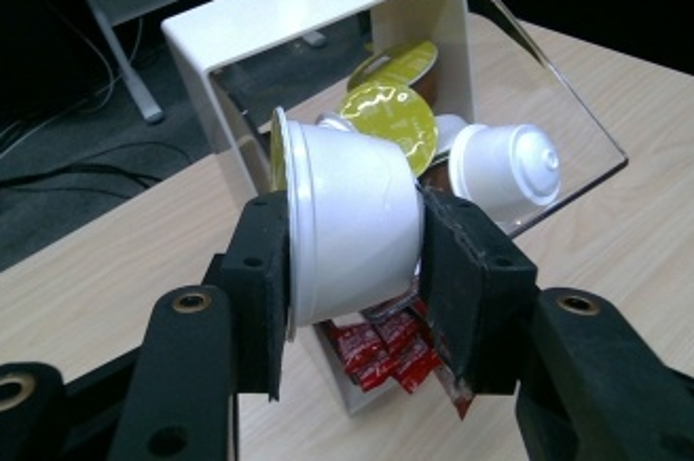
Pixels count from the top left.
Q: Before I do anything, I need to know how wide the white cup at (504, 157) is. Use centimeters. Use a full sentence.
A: The real width of the white cup at (504, 157) is roughly 4.6cm.
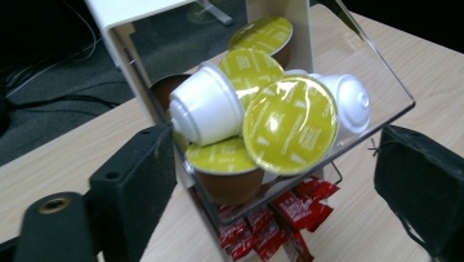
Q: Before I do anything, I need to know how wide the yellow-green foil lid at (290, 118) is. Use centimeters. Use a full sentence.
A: The real width of the yellow-green foil lid at (290, 118) is roughly 5.1cm.
